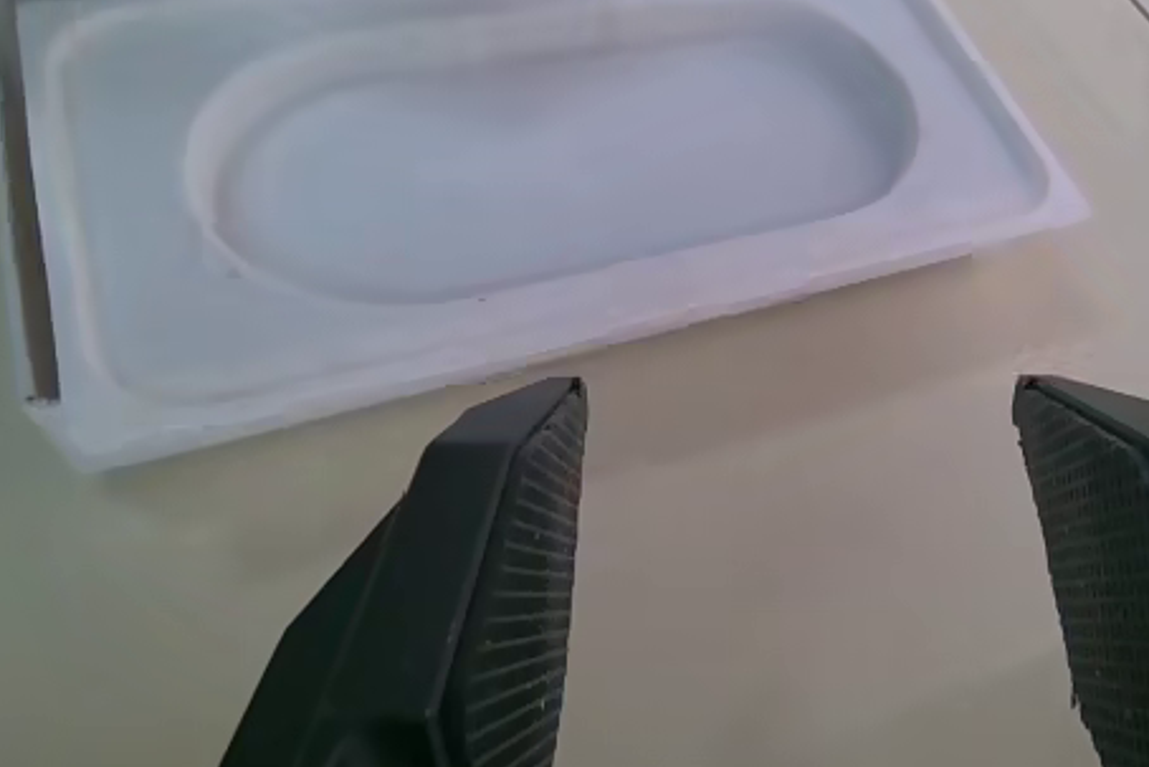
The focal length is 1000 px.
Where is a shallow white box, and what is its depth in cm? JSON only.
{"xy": [304, 193], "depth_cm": 19.0}
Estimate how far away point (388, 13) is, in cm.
20.7
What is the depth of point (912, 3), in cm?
25.0
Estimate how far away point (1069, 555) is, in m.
0.090
